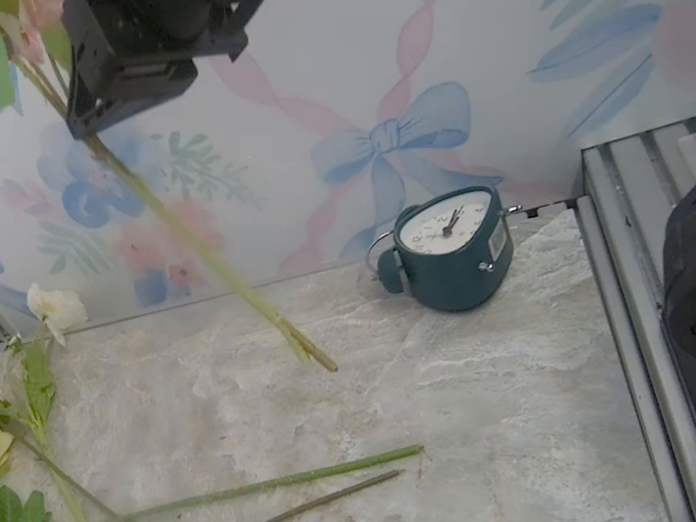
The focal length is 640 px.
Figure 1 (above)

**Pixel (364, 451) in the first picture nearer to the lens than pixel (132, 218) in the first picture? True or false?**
True

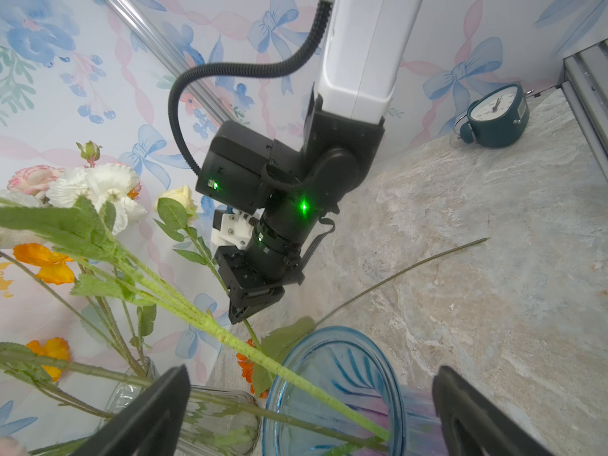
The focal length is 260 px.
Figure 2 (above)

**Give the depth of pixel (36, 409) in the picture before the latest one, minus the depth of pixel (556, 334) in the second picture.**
35.5 centimetres

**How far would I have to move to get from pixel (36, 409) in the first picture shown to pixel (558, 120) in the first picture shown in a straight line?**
About 55.6 centimetres

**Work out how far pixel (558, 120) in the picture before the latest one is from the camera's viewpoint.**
About 67.0 centimetres

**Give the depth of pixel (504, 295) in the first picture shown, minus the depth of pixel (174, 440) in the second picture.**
49.3 centimetres

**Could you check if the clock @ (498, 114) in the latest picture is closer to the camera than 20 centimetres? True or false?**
False

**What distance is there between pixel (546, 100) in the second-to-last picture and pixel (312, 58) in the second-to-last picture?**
About 20.0 centimetres

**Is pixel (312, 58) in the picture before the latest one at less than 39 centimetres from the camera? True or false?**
False

